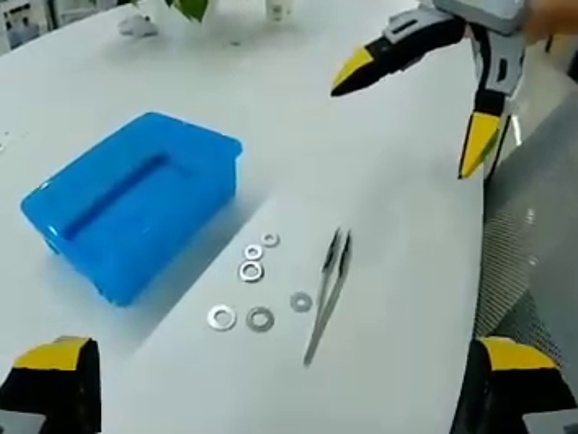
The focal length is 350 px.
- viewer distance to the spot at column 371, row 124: 43.0cm
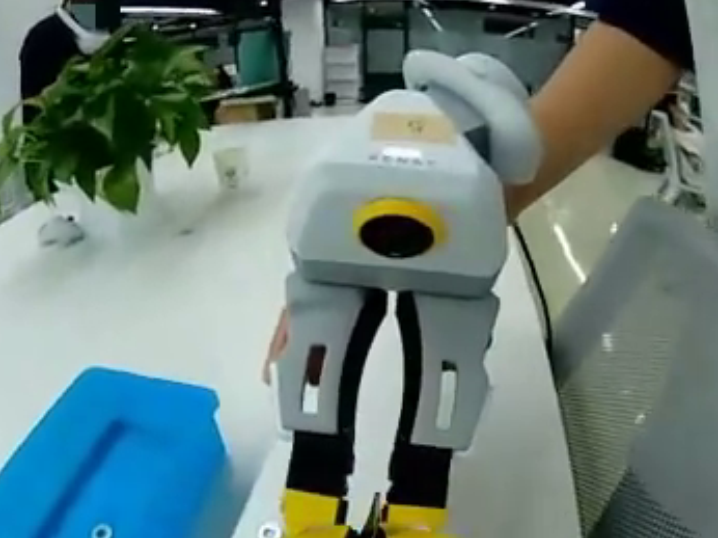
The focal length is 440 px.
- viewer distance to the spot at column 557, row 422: 28.5cm
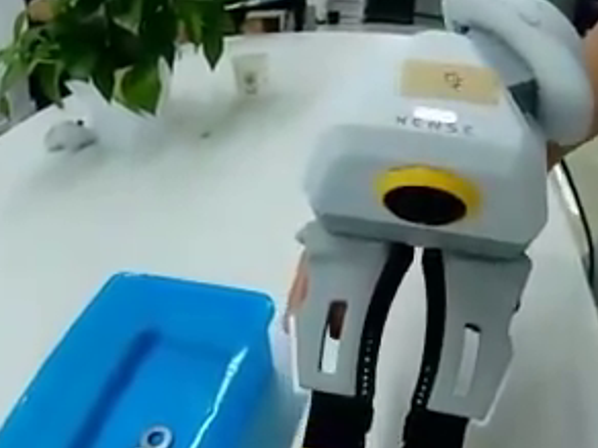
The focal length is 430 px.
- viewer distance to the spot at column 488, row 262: 14.7cm
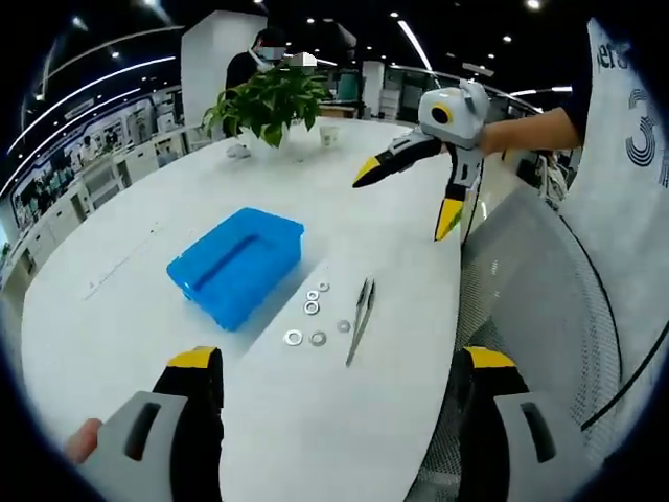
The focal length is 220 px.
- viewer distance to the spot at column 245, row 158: 70.4cm
